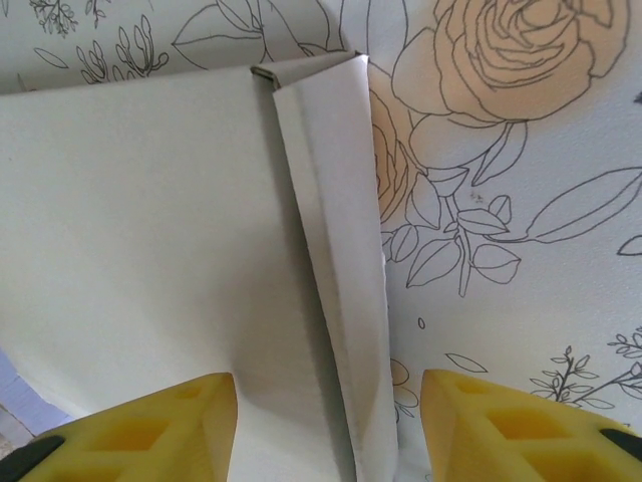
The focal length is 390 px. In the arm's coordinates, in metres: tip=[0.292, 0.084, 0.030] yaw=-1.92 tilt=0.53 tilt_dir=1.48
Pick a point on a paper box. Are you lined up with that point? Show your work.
Paper box: at (175, 251)
Going straight down, the gripper lands at: (328, 390)
Gap right in the picture ≈ -0.029 m
Gap up in the picture ≈ 0.037 m
Picture right, in the arm's axes = (cos(yaw), sin(yaw)) = (cos(-1.92), sin(-1.92)) = (-0.342, -0.940)
Picture up, in the arm's axes = (-sin(yaw), cos(yaw)) = (0.940, -0.342)
Move = gap right * picture right + gap up * picture up = -0.029 * (-0.342, -0.940) + 0.037 * (0.940, -0.342) = (0.045, 0.015) m
New position = tip + move = (0.292, 0.084) + (0.045, 0.015) = (0.337, 0.099) m
Distance to move = sqrt(0.045^2 + 0.015^2) = 0.047 m
Lined up (within 0.02 m)? 0.047 >= 0.02, so no
